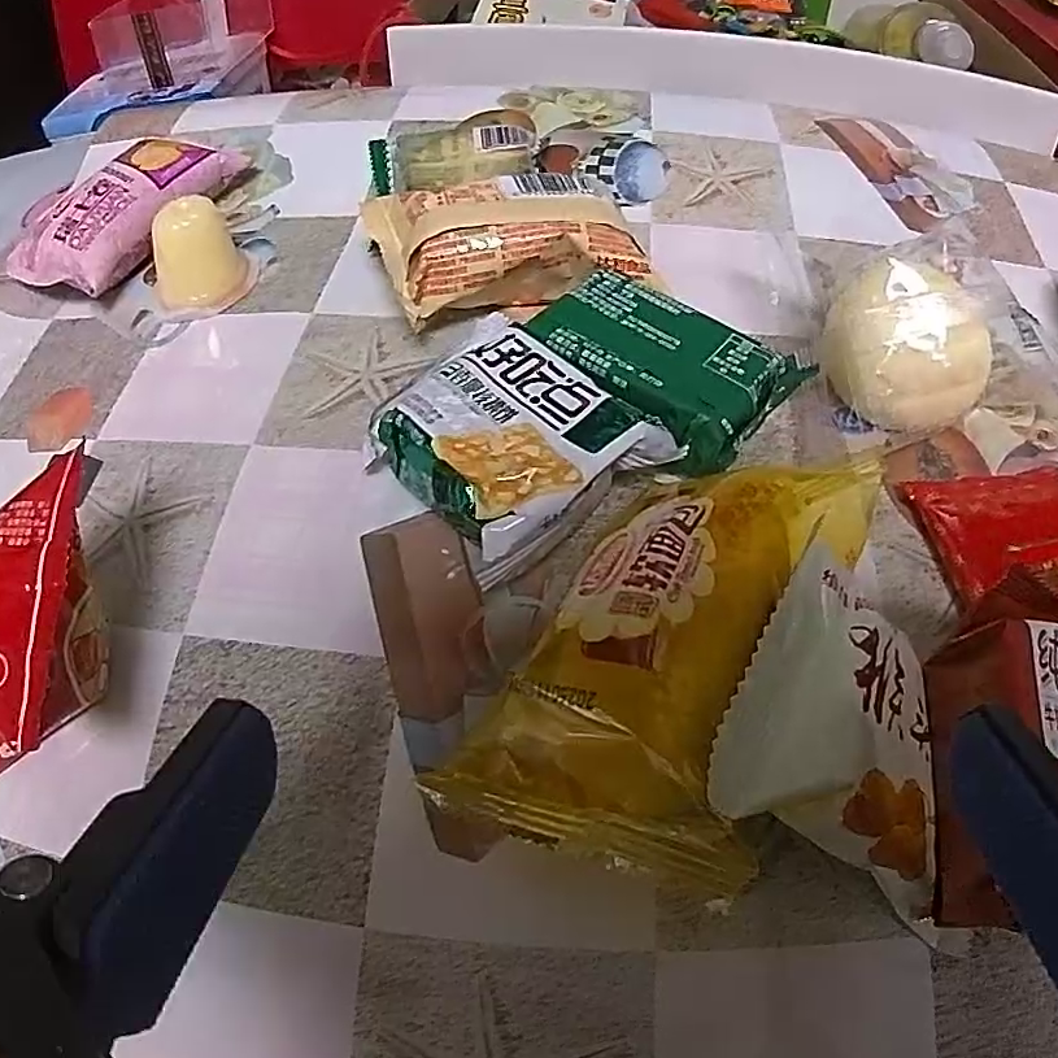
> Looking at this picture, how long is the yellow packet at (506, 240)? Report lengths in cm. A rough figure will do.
about 8 centimeters
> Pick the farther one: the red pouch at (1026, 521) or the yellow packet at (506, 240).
the yellow packet
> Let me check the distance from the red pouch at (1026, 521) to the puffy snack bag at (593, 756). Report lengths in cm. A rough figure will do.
about 15 centimeters
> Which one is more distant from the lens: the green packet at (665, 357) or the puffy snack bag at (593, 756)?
the green packet
